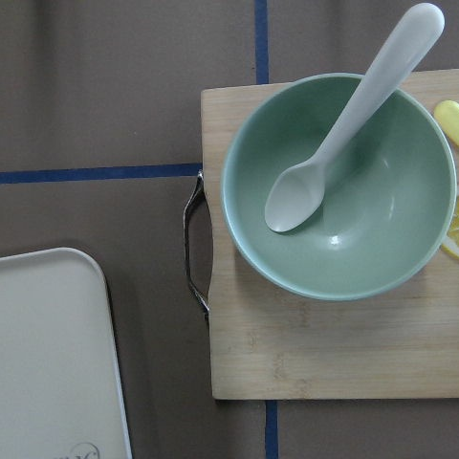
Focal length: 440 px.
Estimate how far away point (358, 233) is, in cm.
30.1
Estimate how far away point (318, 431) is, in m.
0.337
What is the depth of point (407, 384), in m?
0.320
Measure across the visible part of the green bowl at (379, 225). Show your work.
Physical size ≈ 13.5 cm
Edges: (228, 149), (447, 227)
Apparent size = sqrt((447 - 228)^2 + (227 - 149)^2) = 232 px
